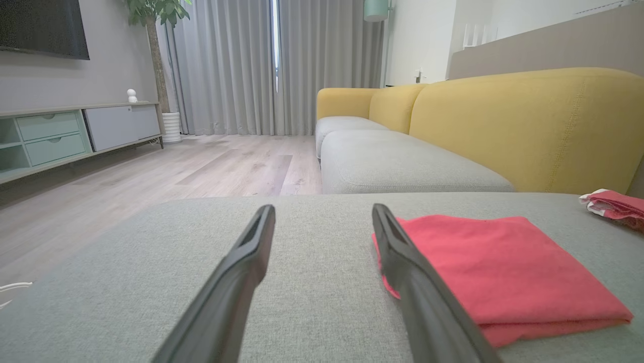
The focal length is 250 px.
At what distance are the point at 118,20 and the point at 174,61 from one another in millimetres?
945

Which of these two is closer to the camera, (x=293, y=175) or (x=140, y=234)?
(x=140, y=234)

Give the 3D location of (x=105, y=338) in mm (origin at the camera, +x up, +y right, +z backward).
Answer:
(-126, -185, -201)

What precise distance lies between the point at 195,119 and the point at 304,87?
168.8cm

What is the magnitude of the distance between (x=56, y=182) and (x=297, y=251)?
7.364ft

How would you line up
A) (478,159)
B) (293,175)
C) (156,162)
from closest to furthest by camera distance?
(478,159) → (293,175) → (156,162)

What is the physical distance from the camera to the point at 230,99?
3.572 meters

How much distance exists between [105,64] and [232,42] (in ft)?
5.202

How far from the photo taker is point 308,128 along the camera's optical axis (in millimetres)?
3736

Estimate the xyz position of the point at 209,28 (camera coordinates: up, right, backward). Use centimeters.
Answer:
(220.2, -151.2, -325.0)

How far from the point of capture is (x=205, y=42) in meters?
3.300

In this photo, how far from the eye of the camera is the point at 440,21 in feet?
5.967

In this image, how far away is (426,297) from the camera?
0.202ft

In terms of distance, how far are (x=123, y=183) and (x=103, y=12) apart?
1885mm

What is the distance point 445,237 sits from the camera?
0.879ft

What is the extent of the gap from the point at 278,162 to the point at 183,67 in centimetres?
244.7

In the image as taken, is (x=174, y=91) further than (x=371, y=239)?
Yes

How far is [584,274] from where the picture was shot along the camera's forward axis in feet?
0.736

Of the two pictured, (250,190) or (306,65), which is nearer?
(250,190)

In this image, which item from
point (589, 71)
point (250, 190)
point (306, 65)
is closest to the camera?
point (589, 71)

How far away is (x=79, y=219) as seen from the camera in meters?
1.173

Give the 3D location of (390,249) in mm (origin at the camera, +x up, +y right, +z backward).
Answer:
(-19, 22, -79)

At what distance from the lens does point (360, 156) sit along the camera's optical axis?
0.888m
